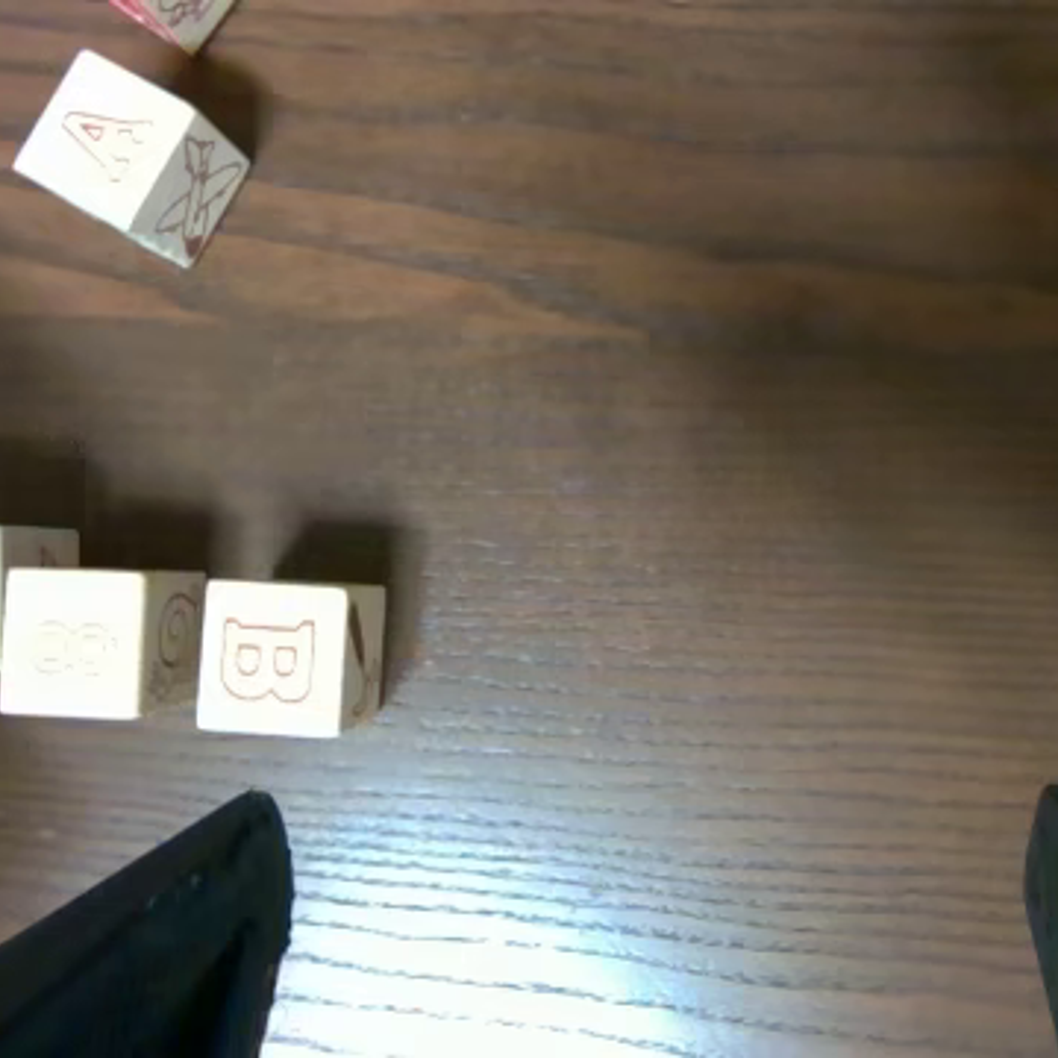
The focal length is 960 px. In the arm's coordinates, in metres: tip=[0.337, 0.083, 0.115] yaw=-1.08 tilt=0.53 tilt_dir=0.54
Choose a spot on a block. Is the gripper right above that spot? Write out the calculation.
Block: at (124, 148)
Where the gripper would land: (658, 730)
Offset right in the picture ≈ -0.112 m
Offset up in the picture ≈ 0.123 m
Picture right, in the arm's axes = (cos(yaw), sin(yaw)) = (cos(-1.08), sin(-1.08)) = (0.471, -0.882)
Picture up, in the arm's axes = (-sin(yaw), cos(yaw)) = (0.882, 0.471)
Move = offset right · picture right + offset up · picture up = -0.112 · (0.471, -0.882) + 0.123 · (0.882, 0.471) = (0.056, 0.157) m
Goal = tip + move = (0.337, 0.083) + (0.056, 0.157) = (0.393, 0.240) m
Length of the move = √(0.056² + 0.157²) = 0.167 m
Lined up (within 0.02 m)? 0.167 ≥ 0.02, so no
